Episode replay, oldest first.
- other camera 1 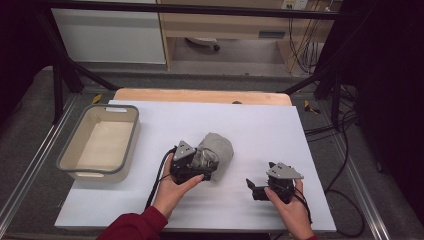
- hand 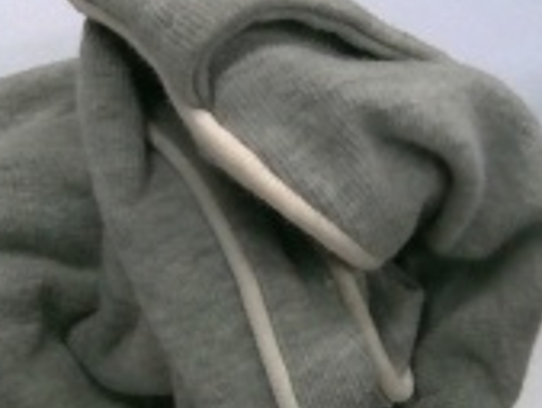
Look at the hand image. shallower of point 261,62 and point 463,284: Point 261,62
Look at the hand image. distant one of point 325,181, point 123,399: Point 123,399
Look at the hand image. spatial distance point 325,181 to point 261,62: 1.6 cm
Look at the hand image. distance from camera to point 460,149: 8.7 cm
